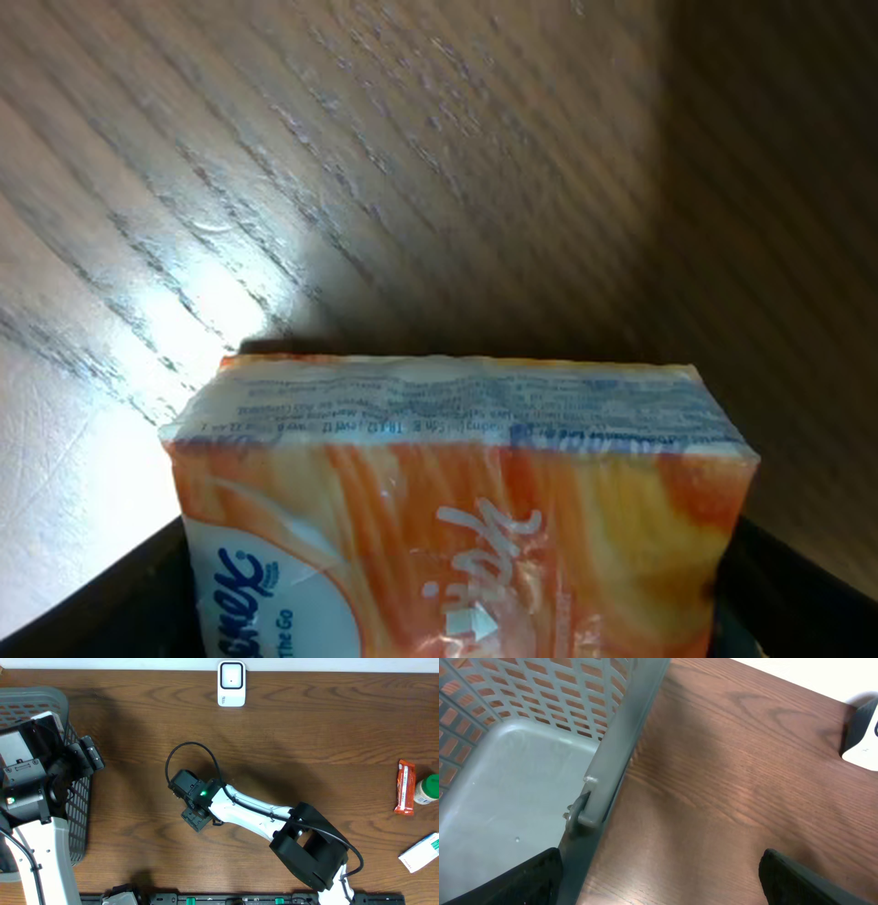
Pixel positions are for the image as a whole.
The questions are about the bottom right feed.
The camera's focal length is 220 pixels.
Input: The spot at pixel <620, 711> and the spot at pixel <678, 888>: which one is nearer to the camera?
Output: the spot at pixel <620, 711>
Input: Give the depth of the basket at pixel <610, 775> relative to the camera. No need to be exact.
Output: 113 millimeters
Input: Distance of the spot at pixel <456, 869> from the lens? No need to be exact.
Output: 315 millimeters
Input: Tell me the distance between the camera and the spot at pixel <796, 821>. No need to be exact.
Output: 406 millimeters
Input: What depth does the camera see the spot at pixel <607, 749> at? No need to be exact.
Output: 116 millimeters
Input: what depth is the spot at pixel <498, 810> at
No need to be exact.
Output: 340 millimeters
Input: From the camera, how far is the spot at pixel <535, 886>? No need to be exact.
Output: 77 millimeters
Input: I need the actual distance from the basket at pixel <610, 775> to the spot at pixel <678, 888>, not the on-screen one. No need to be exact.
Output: 302 millimeters
